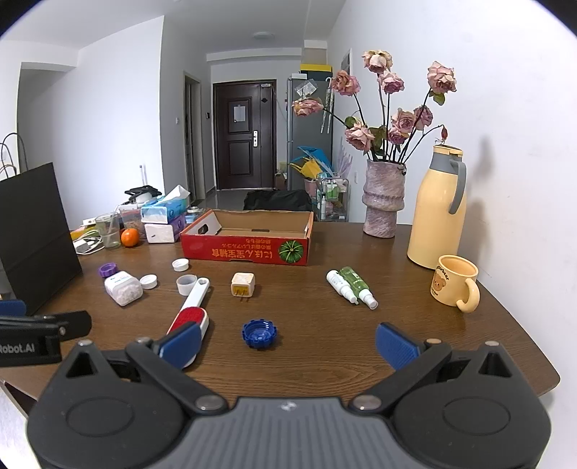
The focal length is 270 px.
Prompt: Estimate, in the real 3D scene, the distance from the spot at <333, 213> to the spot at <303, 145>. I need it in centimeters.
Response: 127.5 cm or so.

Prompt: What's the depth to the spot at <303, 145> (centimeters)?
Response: Around 316.9 cm.

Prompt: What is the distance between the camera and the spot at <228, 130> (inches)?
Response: The depth is 181.2 in.

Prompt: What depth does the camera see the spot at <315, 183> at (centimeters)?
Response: Depth: 264.4 cm.

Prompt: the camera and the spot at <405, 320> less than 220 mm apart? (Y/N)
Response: N.

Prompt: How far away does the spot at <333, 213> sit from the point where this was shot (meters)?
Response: The camera is 2.439 m from the spot at <333, 213>.

